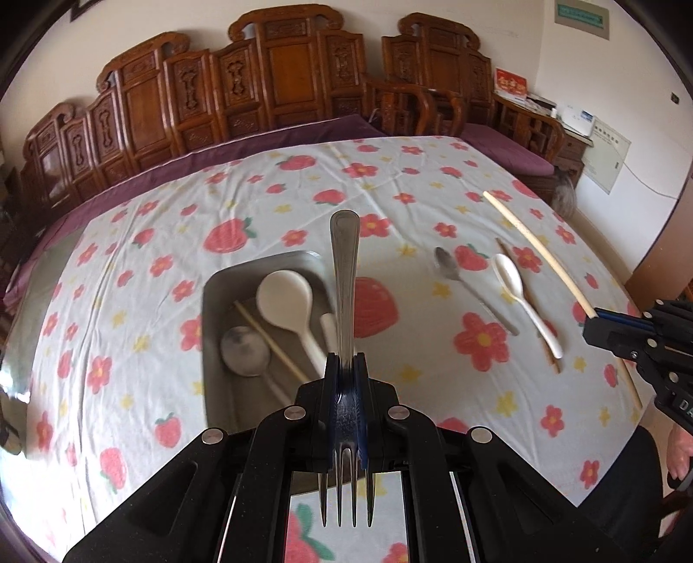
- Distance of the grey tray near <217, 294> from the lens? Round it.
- Approximately 10 in
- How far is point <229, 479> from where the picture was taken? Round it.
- Approximately 2 in
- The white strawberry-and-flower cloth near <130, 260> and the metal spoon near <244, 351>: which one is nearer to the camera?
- The metal spoon
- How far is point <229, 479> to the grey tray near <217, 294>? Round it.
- Approximately 9 in
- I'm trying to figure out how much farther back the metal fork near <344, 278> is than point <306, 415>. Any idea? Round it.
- Approximately 3 in
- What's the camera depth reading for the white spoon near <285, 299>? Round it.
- Approximately 10 in
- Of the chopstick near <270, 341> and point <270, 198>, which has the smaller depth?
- The chopstick near <270, 341>
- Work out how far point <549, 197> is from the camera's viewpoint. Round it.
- Approximately 39 in
